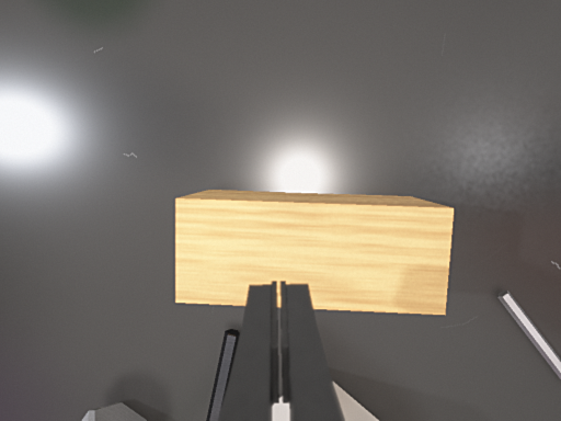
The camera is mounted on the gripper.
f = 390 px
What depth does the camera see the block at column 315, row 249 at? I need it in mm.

The depth is 135 mm.

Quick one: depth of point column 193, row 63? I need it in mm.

I'd estimate 180 mm.

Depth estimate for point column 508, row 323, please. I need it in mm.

187 mm from the camera.

